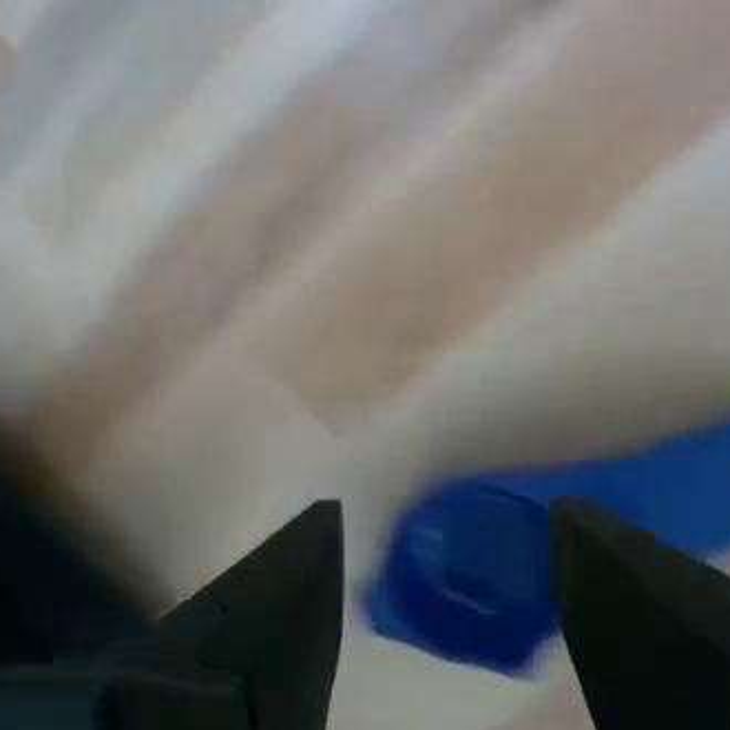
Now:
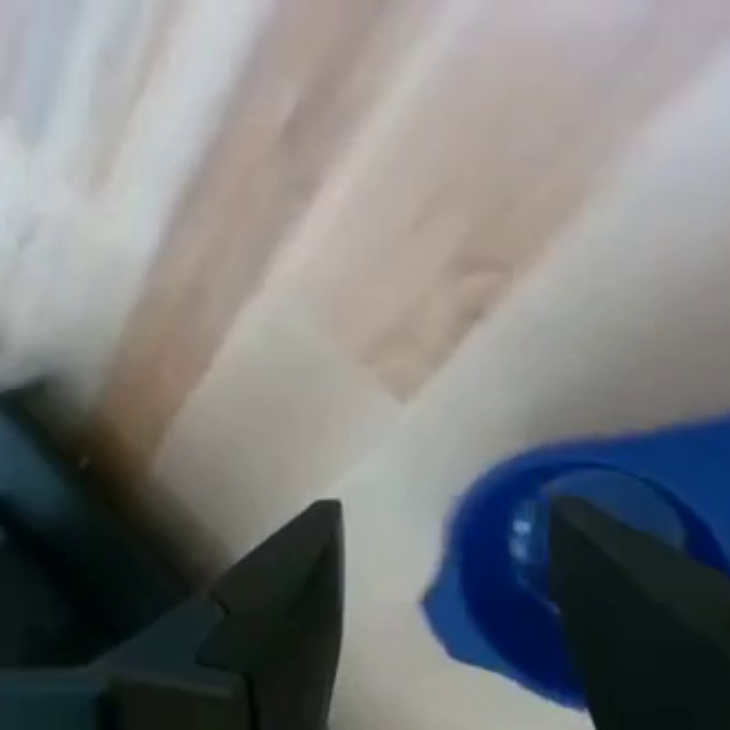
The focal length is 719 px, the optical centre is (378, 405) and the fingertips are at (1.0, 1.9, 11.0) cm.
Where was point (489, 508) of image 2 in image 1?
[410, 521]
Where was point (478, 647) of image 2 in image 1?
[398, 626]
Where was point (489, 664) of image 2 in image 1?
[408, 640]
